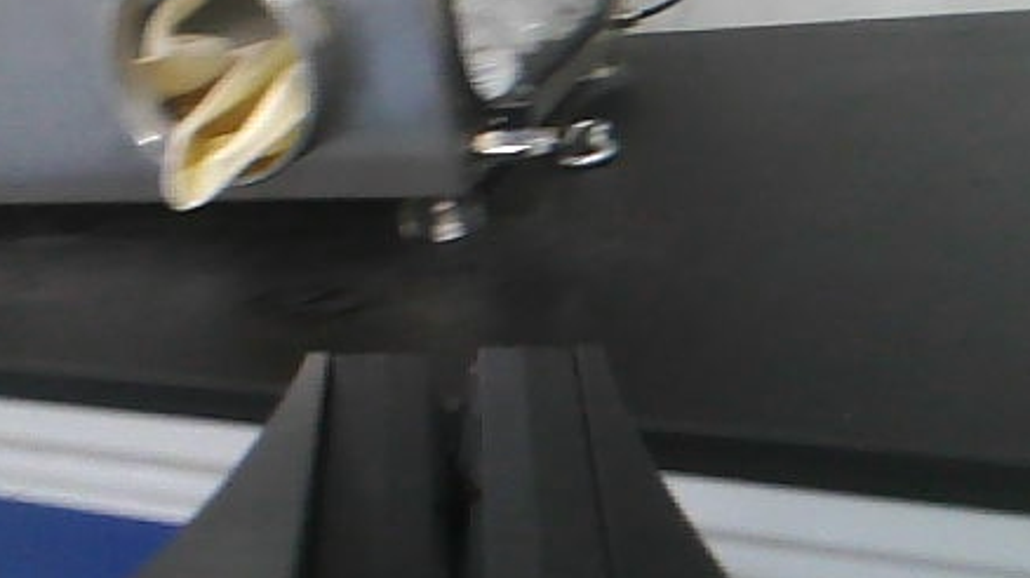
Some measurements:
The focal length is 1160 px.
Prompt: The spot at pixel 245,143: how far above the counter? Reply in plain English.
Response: Its height is 8.6 cm.

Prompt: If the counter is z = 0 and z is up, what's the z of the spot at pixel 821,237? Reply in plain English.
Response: It's 0.0 cm up.

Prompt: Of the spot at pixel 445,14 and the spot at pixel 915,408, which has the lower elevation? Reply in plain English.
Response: The spot at pixel 915,408 is lower.

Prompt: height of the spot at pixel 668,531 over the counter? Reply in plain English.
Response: It's 20.3 cm up.

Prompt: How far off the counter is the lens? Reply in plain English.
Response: The camera is at 26.0 cm.

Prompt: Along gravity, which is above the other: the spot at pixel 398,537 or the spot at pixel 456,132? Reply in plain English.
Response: The spot at pixel 398,537 is higher.

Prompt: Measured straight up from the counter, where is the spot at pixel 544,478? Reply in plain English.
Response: It's 20.5 cm up.

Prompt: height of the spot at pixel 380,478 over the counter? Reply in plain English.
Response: It's 20.6 cm up.

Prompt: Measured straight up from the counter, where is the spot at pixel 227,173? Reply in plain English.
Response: Its height is 7.1 cm.

